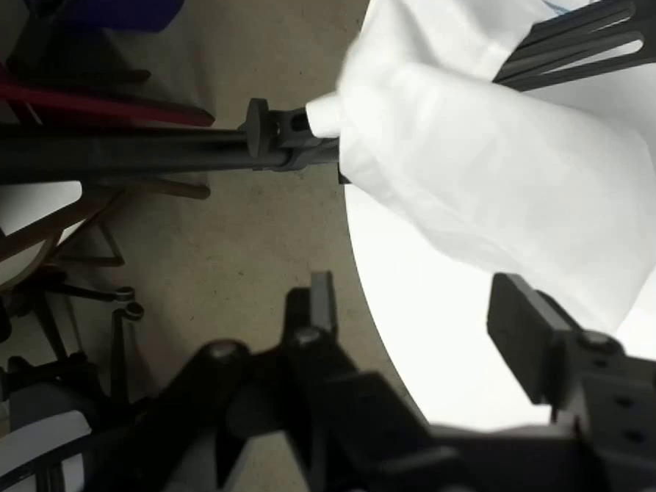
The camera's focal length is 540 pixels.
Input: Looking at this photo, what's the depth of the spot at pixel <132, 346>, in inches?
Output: 76.1 in
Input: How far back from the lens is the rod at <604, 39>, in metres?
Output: 0.261 m
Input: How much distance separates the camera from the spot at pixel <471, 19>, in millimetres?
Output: 271 mm
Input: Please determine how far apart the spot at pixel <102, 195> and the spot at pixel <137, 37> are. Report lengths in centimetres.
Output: 62.1 cm
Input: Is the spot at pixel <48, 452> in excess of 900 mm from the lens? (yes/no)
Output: Yes
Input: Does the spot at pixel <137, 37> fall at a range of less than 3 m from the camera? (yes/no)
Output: Yes
